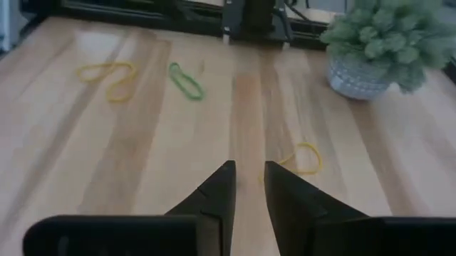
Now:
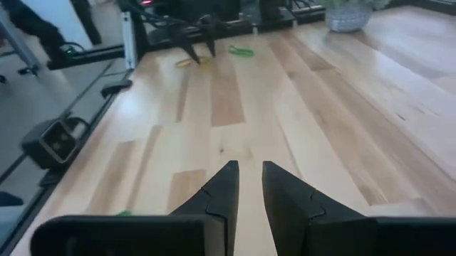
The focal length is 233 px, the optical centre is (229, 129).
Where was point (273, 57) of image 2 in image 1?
[226, 118]
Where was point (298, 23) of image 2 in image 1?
[290, 46]
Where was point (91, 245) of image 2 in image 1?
on the gripper
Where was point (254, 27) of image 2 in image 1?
[226, 34]
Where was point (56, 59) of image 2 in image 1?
out of view
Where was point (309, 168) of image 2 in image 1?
out of view
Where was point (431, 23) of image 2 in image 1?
out of view
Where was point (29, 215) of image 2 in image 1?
out of view
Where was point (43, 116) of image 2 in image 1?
out of view
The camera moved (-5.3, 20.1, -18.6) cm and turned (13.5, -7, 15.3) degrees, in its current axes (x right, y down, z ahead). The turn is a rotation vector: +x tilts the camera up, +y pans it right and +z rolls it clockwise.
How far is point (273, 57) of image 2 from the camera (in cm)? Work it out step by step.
Match in image 1: (226, 118)
Lens distortion: small
Without the rotation = (226, 118) rotated by (-13.5, 7, -15.3) degrees = (259, 170)
Disparity in y = 170 - 57 = 113 px
Pixels from centre = 170 - 129 = 41 px
Depth = (focal length * move down - pixels from centre * move ahead) / disparity = (233 * 20.1 - 41 * (-18.6)) / 113 = (4683.3 - (-762.6)) / 113 = 5445.9 / 113 = 48.2 cm
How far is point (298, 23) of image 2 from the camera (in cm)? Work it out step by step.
Match in image 1: (290, 46)
Lens distortion: small
Without the rotation = (290, 46) rotated by (-13.5, 7, -15.3) degrees = (300, 86)
Disparity in y = 86 - 23 = 63 px
Pixels from centre = 86 - 129 = -43 px
Depth = (focal length * move down - pixels from centre * move ahead) / disparity = (233 * 20.1 - (-43) * (-18.6)) / 63 = (4683.3 - 799.8) / 63 = 3883.5 / 63 = 61.6 cm
